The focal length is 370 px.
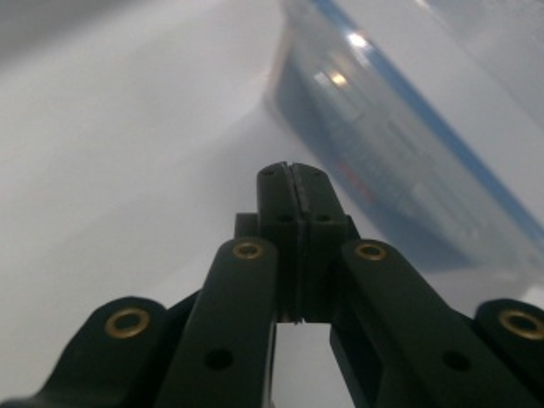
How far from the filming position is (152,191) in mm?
141

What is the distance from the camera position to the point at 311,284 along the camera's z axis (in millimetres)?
88

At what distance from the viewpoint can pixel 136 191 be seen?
0.140 m

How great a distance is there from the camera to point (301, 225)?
0.086m

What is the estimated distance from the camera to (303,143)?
0.161 metres

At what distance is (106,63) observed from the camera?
0.153m

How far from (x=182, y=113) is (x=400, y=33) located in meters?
0.119

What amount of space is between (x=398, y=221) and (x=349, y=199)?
0.075 feet

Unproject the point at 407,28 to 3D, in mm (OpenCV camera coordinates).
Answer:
(70, -91, 191)

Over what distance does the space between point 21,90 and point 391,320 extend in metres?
0.157

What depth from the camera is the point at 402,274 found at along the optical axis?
0.237 ft

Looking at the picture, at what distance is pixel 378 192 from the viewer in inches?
6.33

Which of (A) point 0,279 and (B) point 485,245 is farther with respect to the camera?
(B) point 485,245

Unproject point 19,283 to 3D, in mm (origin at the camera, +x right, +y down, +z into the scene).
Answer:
(-85, 27, 122)

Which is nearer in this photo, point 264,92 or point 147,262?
point 147,262

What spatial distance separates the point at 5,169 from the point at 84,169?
0.027 metres

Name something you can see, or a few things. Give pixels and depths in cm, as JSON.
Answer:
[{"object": "container wall", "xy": [454, 128], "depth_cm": 17.8}]

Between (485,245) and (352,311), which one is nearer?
(352,311)
